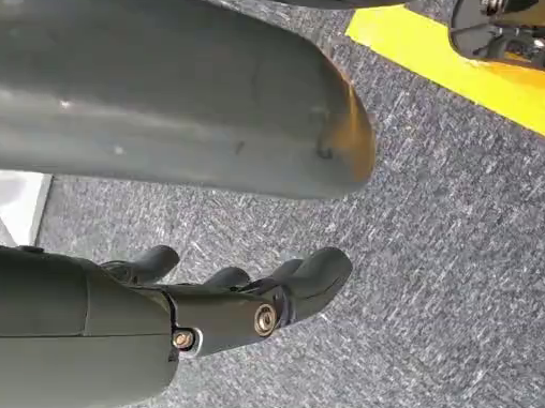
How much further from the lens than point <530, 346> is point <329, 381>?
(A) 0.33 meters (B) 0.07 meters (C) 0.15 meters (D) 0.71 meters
(C)

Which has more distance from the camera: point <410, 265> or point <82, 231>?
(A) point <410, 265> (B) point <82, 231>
(B)

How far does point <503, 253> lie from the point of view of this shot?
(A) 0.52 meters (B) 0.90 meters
(A)

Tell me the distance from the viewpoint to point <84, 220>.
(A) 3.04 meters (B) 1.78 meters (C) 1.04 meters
(C)

